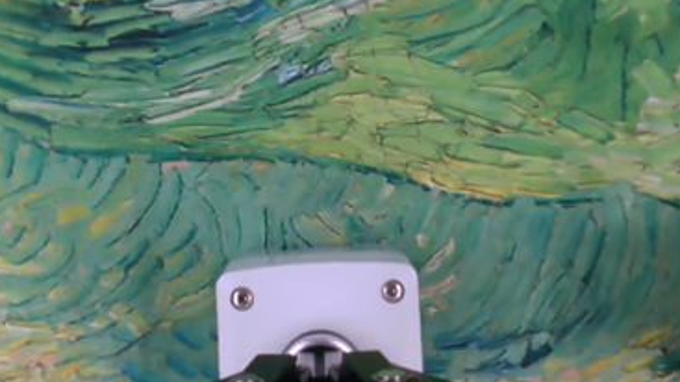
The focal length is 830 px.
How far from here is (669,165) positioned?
1.185ft

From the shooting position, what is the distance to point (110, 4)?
355 millimetres

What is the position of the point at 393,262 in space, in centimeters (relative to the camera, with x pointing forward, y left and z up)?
(29.2, -1.9, -2.5)

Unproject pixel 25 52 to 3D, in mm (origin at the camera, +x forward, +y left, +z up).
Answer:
(356, 135, 59)

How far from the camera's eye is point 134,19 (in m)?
0.35

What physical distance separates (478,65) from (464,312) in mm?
106

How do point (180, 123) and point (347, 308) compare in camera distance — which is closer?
point (347, 308)

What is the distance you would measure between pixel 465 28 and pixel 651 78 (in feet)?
0.27

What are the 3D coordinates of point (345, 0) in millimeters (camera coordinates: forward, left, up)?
(357, -2, 82)

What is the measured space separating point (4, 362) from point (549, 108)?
0.26 meters

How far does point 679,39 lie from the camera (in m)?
0.36

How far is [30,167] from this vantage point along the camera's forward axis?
358mm

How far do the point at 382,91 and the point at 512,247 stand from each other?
0.09 m

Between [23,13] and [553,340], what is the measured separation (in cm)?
26.7

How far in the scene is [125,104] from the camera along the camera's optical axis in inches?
14.04

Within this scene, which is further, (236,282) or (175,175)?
(175,175)

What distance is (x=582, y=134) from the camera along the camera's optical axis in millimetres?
361

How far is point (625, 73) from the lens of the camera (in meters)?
0.36

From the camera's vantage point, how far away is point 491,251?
1.190ft

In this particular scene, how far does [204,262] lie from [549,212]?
150 mm
